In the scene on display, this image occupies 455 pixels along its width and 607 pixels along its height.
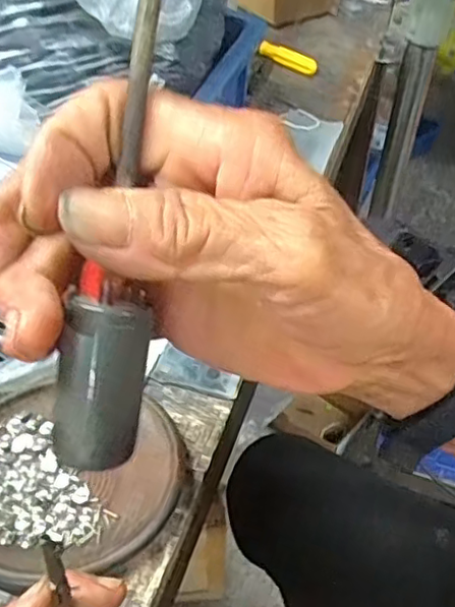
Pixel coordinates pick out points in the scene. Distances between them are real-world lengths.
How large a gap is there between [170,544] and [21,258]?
188 mm

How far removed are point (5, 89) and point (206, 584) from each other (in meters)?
0.699

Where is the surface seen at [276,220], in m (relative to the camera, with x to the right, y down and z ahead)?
(0.012, -0.020, 0.155)

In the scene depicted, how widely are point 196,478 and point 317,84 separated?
0.464 m

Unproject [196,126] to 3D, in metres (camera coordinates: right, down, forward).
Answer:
(-0.007, -0.044, 0.167)

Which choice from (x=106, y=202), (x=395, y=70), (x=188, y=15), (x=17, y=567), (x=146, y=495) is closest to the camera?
(x=106, y=202)

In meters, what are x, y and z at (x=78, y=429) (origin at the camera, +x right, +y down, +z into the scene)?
(-0.040, 0.035, 0.176)

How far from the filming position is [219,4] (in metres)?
0.492

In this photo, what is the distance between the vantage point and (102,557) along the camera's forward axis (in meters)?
0.285

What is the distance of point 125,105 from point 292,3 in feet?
2.149

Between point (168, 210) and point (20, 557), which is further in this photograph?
point (20, 557)

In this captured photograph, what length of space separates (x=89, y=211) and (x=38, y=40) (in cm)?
32.8

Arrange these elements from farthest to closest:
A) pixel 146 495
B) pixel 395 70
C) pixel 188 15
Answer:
pixel 395 70, pixel 188 15, pixel 146 495

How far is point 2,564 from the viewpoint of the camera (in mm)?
282

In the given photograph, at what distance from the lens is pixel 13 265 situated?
16.5 cm

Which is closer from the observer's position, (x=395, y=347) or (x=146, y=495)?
(x=395, y=347)

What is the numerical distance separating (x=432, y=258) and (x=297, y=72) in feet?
1.586

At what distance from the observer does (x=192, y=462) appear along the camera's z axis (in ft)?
1.111

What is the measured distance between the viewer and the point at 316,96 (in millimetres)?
636

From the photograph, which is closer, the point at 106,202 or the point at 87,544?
the point at 106,202

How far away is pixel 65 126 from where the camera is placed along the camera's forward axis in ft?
0.539

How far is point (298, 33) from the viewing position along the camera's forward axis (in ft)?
2.486

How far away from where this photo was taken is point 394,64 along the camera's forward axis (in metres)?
0.717
